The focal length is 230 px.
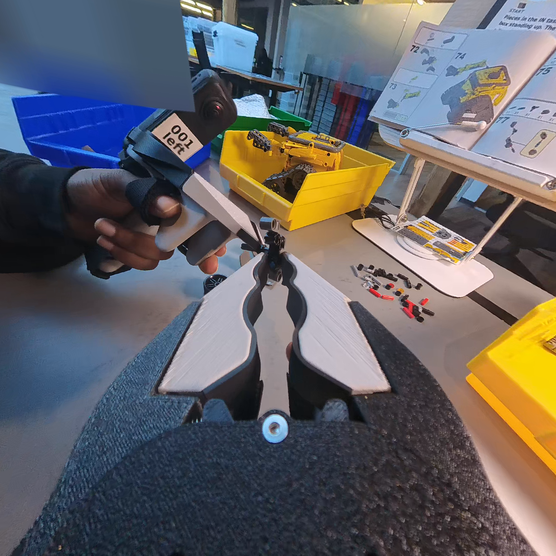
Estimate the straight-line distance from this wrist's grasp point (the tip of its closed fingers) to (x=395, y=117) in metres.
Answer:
0.39

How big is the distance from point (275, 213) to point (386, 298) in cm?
21.4

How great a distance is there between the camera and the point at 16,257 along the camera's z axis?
0.780 feet

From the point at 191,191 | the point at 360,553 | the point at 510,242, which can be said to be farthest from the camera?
the point at 510,242

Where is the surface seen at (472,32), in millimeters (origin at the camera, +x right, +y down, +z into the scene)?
(259, -327, 311)

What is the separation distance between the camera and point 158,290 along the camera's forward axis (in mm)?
258

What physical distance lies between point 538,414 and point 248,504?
0.25 m

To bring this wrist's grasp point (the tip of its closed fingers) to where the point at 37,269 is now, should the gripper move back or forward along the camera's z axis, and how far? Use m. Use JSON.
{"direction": "forward", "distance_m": 0.093}

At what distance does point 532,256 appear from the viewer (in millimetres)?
2148

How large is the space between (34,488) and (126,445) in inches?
6.27

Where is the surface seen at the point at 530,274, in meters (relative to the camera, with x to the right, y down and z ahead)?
(1.747, -0.021, 1.615)

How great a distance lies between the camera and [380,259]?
0.39 metres

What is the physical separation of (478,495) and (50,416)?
23.3 centimetres

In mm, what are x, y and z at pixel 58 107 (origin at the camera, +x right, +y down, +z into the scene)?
(-372, -290, 397)

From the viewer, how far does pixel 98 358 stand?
0.19 meters

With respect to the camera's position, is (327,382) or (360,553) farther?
(327,382)

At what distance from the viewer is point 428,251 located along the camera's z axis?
418mm

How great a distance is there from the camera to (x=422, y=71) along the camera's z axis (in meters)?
0.35

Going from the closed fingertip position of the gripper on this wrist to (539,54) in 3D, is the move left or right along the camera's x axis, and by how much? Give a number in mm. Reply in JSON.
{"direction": "right", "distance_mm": 301}

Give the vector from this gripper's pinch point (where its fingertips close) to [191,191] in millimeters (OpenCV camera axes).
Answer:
(-58, -43, 3)

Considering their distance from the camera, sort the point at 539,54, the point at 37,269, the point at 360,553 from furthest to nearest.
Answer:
the point at 539,54 > the point at 37,269 > the point at 360,553

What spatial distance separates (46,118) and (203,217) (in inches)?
17.66

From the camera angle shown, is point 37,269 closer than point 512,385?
No

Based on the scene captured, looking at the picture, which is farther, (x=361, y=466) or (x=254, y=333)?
(x=254, y=333)

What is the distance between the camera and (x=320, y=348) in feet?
0.25

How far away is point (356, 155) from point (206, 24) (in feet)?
14.67

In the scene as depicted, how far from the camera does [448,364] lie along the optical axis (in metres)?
0.25
